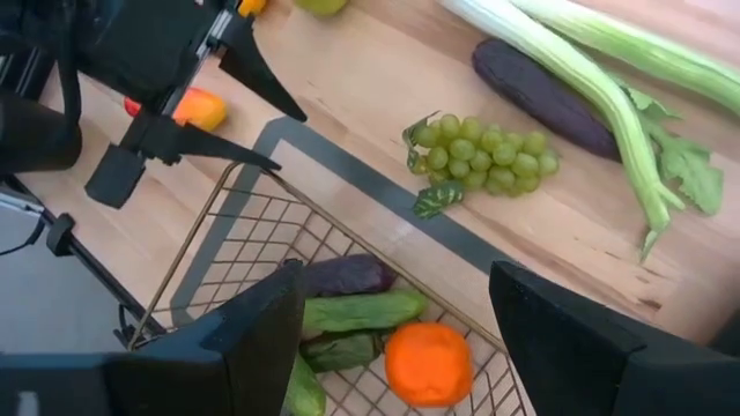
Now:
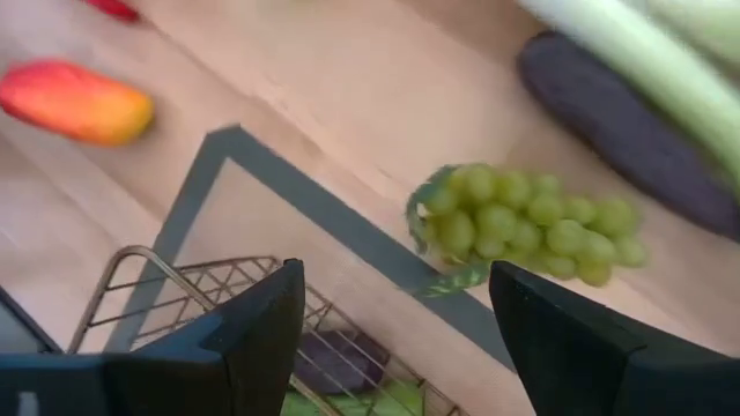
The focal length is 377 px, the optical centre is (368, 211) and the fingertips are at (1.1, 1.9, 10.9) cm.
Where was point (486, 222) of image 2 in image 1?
[455, 149]
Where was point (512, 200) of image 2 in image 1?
[471, 136]
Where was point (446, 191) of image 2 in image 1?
[428, 129]
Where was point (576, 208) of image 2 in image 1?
[510, 138]
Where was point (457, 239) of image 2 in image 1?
[436, 159]
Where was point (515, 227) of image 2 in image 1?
[473, 151]
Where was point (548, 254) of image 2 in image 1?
[496, 169]
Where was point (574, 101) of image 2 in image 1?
[509, 80]
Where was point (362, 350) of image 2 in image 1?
[372, 266]
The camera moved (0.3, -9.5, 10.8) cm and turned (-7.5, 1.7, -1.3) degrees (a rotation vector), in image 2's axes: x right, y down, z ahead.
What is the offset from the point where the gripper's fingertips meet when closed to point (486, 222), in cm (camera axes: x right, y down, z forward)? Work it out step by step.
Same point in image 1: (455, 149)
Lens distortion: small
Without the rotation = (455, 149) rotated by (7.5, -1.7, 1.3) degrees = (448, 99)
Disparity in y = 99 - 222 = -123 px
Pixels from centre = 99 - 211 = -112 px
Depth = (focal length · move down - pixels from centre · move ahead) / disparity = (377 · (-9.5) - (-112) · 10.8) / (-123) = (-3581.5 - (-1209.6)) / (-123) = -2371.9 / (-123) = 19.3 cm
Right of the camera = (x - centre x) · depth / focal length = (486 - 368) · 19.3 / 377 = 6.0 cm
Down from the camera = (y - centre y) · depth / focal length = (222 - 211) · 19.3 / 377 = 0.6 cm
Offset = (right, down, depth) - fingertips = (6.0, 0.6, 19.3) - (1.1, 1.9, 10.9) = (4.9, -1.3, 8.4) cm
Is that point where the fingertips would close? no
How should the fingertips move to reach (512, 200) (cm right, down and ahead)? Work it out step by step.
Same point in image 1: (471, 136)
Lens distortion: small
Without the rotation = (471, 136) rotated by (7.5, -1.7, 1.3) degrees = (465, 86)
Disparity in y = 86 - 200 = -114 px
Pixels from centre = 86 - 211 = -125 px
Depth = (focal length · move down - pixels from centre · move ahead) / disparity = (377 · (-9.5) - (-125) · 10.8) / (-114) = (-3581.5 - (-1350)) / (-114) = -2231.5 / (-114) = 19.6 cm
Right of the camera = (x - centre x) · depth / focal length = (512 - 368) · 19.6 / 377 = 7.5 cm
Down from the camera = (y - centre y) · depth / focal length = (200 - 211) · 19.6 / 377 = -0.6 cm
Offset = (right, down, depth) - fingertips = (7.5, -0.6, 19.6) - (1.1, 1.9, 10.9) = (6.4, -2.5, 8.7) cm
Is that point where the fingertips would close? no
